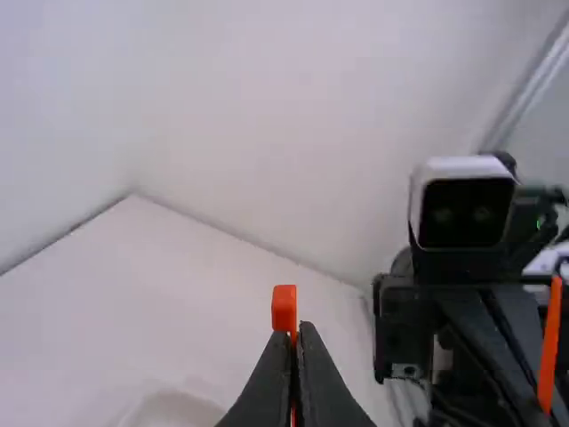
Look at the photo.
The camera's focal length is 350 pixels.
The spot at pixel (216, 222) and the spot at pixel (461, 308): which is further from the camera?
spot at pixel (216, 222)
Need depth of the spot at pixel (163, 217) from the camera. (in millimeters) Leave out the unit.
880
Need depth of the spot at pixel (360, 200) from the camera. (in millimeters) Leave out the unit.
915
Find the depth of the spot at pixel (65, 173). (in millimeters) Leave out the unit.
596
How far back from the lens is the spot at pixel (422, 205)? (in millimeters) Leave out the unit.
162
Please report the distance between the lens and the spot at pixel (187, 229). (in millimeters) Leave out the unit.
876
